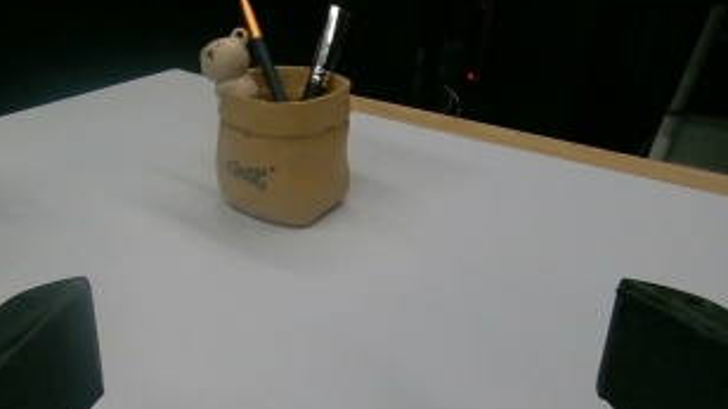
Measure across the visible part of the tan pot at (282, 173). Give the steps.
Real size ≈ 7.7 cm
Opposite edges: (219, 144), (346, 152)
Size in the image = √((346 - 219)² + (152 - 144)²) = 127 px
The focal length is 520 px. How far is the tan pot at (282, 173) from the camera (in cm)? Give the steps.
Depth = focal length × real size / size in the image = 520 × 7.7 / 127 = 31.5 cm
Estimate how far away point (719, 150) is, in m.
1.36
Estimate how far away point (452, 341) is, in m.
0.23
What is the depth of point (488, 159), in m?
0.39
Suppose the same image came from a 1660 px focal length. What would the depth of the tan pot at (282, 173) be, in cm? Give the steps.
Depth = focal length × real size / size in the image = 1660 × 7.7 / 127 = 100.6 cm
